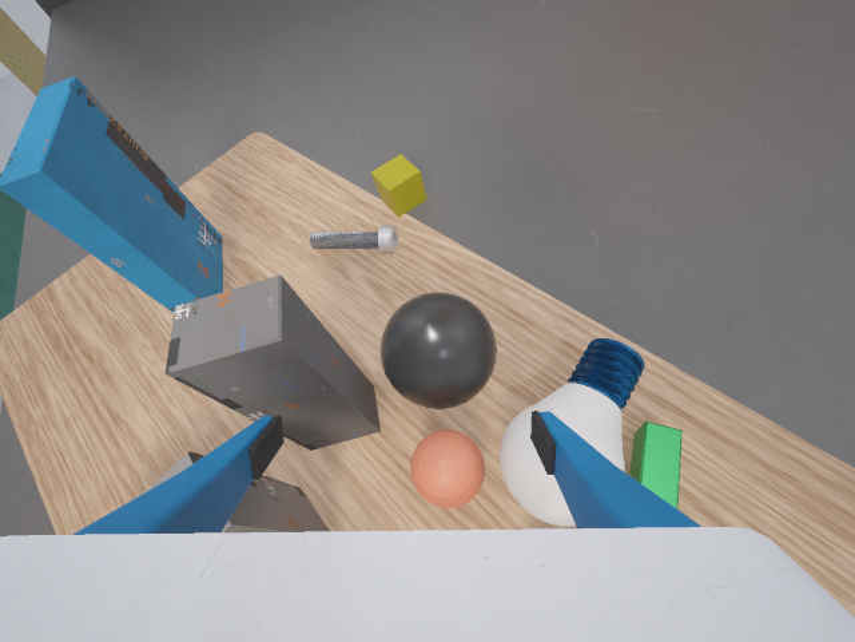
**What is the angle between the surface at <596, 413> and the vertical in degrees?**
63

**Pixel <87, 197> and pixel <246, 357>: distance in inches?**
5

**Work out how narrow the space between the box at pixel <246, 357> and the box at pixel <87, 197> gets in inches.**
4

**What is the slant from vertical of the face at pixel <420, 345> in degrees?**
67

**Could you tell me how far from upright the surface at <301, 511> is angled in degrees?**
0

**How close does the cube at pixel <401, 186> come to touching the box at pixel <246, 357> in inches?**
5

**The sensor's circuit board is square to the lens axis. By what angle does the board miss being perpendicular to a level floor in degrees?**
58

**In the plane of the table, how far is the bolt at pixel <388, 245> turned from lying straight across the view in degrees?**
9

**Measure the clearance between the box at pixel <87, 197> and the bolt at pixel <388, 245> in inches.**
3

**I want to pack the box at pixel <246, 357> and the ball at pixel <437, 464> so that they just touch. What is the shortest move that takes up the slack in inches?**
1

